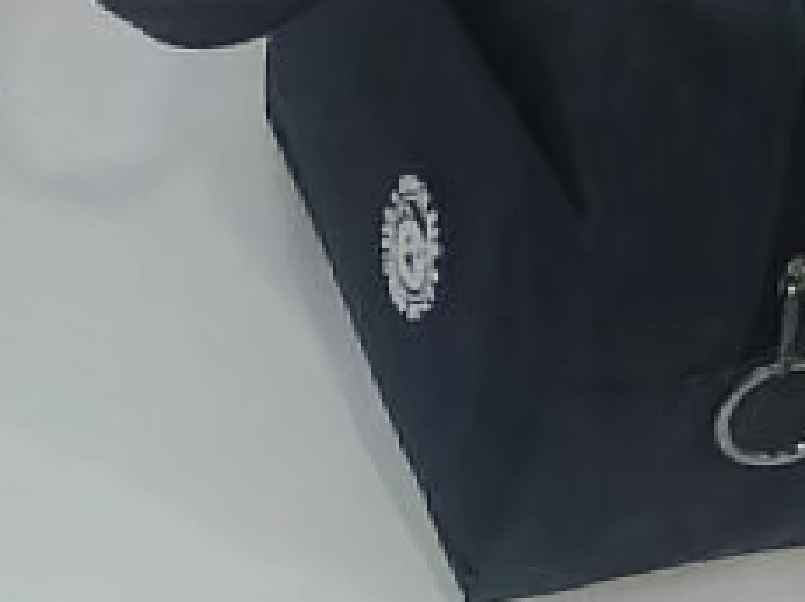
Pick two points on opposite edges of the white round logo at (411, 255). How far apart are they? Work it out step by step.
Physical size ≈ 3.6 cm
Edges: (411, 176), (411, 320)
Size in the image = 320 - 176 = 144 px
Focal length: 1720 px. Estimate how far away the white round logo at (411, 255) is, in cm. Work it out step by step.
Distance from the camera = focal length · physical size / size in the image = 1720 · 3.6 / 144 = 43.0 cm
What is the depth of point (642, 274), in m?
0.351
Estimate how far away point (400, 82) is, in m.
0.425
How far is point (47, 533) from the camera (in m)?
0.472
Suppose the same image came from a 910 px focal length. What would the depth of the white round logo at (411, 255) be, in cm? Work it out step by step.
Distance from the camera = focal length · physical size / size in the image = 910 · 3.6 / 144 = 22.8 cm
